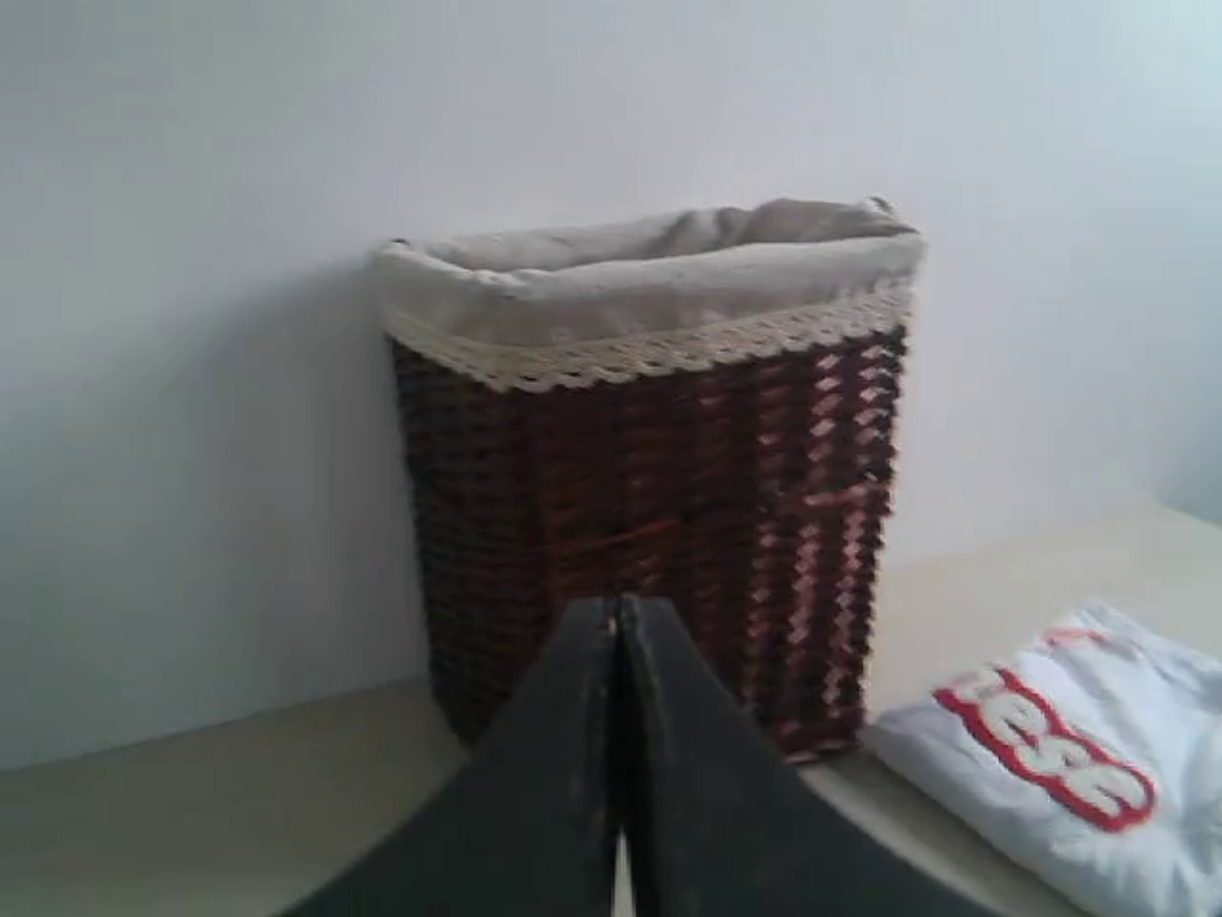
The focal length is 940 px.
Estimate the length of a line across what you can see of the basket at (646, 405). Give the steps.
Real size ≈ 33.5 cm
Opposite edges: (407, 461), (890, 483)
Size in pixels = sqrt((890 - 407)^2 + (483 - 461)^2) = 484 px
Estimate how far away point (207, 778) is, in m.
0.67
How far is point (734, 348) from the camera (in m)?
0.54
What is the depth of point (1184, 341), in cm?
108.8
